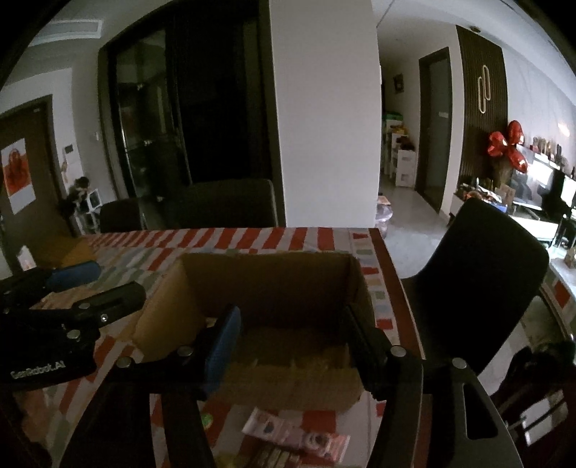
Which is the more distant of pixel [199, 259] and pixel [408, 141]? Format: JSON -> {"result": "pixel [408, 141]"}
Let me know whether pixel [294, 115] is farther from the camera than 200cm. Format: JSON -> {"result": false}
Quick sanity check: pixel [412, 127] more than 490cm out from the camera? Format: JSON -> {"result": false}
